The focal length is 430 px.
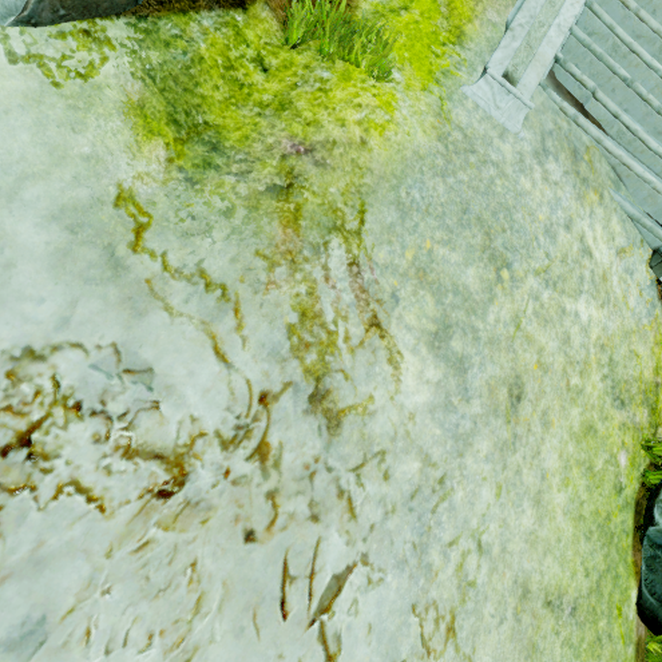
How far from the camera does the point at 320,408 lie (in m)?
2.36

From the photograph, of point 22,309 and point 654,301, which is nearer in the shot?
point 22,309

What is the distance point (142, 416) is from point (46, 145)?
4.74 feet

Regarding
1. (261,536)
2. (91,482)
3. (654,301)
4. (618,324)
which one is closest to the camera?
(91,482)

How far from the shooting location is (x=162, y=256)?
2.26m

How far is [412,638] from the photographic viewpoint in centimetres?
238

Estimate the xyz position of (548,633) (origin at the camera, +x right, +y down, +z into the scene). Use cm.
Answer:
(148, 206, 297)

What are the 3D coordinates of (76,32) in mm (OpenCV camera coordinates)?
(-1354, -1584, 2231)

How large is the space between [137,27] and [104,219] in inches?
45.6

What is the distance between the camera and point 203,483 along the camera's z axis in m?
2.11

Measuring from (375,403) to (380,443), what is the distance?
23cm

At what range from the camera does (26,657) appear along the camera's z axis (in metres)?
1.79

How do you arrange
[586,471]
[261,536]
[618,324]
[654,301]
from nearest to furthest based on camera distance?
[261,536] < [586,471] < [618,324] < [654,301]

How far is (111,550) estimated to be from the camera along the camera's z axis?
195cm

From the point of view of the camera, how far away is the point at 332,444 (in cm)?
235

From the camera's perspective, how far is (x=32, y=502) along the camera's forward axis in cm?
189

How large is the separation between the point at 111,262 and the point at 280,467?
137 centimetres

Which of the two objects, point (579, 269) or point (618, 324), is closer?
point (579, 269)

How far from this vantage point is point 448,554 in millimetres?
2577

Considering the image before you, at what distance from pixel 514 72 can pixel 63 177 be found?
3697mm

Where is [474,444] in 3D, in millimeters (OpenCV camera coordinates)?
(918, 734, 2787)

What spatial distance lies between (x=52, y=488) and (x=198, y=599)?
0.85 m

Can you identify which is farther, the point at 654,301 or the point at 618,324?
the point at 654,301
